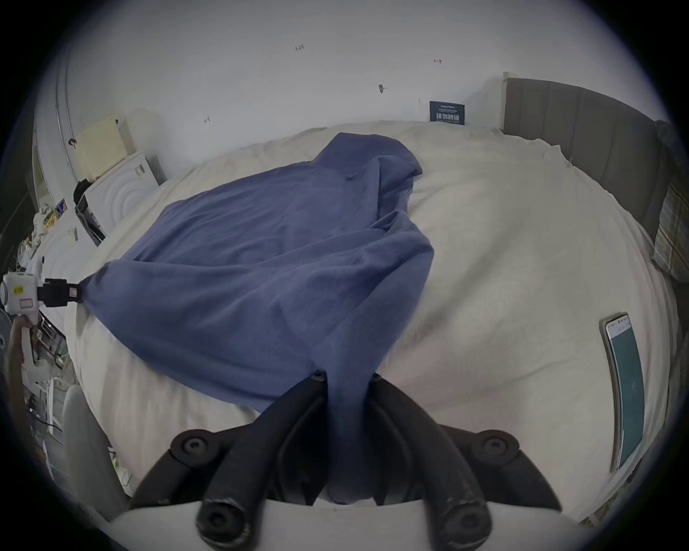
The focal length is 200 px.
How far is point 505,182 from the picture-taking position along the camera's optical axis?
226 millimetres

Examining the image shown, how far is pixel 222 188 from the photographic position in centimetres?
33.2

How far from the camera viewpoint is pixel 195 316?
0.15 meters

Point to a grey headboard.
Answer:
[581, 127]

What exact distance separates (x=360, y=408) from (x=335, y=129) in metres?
0.85

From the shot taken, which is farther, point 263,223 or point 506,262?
point 263,223

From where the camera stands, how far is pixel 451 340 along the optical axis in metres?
0.12

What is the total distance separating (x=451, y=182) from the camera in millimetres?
241

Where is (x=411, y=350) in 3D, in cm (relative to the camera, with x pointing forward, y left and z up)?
(12.0, -4.3, -4.8)

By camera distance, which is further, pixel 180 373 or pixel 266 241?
pixel 266 241

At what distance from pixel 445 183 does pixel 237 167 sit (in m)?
0.53

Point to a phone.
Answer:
(626, 387)

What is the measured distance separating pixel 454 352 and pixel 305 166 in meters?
0.33

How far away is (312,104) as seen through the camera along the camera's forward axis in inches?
29.25

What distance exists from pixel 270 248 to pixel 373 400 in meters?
0.17

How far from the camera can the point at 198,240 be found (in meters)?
0.23

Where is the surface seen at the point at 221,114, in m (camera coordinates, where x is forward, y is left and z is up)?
(0.770, 0.686, 0.901)

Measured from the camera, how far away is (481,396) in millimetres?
92

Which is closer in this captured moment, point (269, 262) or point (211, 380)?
point (211, 380)
